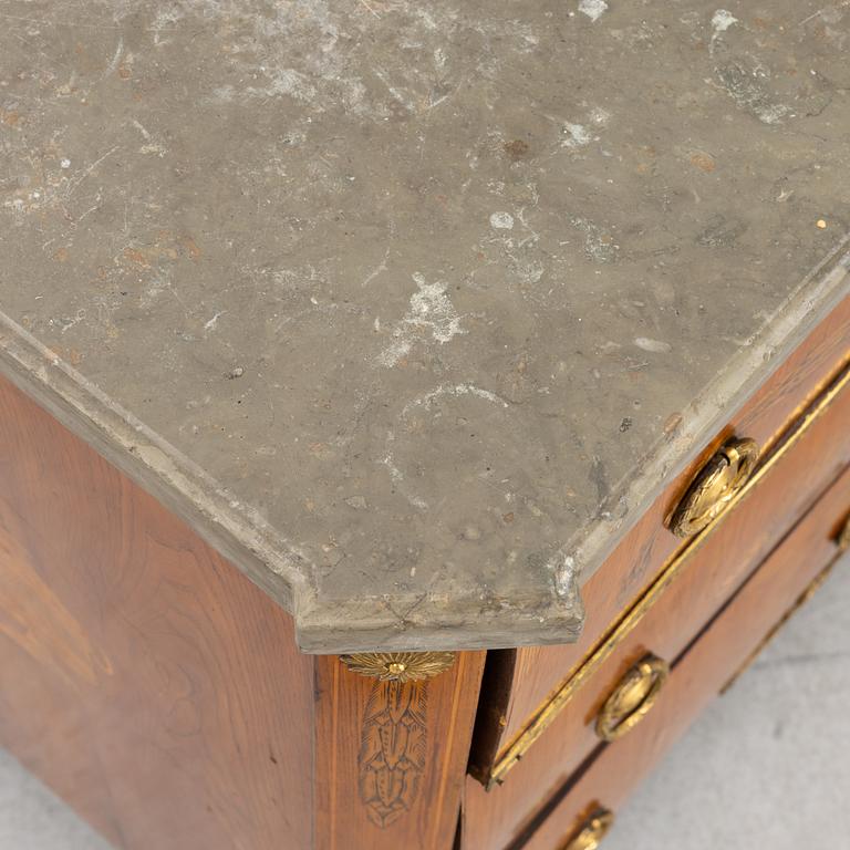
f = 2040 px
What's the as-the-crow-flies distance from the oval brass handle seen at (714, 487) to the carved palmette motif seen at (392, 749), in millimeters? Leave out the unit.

190

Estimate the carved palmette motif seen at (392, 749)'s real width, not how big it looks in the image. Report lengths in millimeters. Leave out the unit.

30

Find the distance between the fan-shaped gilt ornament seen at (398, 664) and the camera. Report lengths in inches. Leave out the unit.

33

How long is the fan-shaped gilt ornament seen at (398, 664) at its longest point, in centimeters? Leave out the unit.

5

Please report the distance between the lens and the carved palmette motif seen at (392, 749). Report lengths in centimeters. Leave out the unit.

91

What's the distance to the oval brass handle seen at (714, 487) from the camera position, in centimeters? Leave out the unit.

94

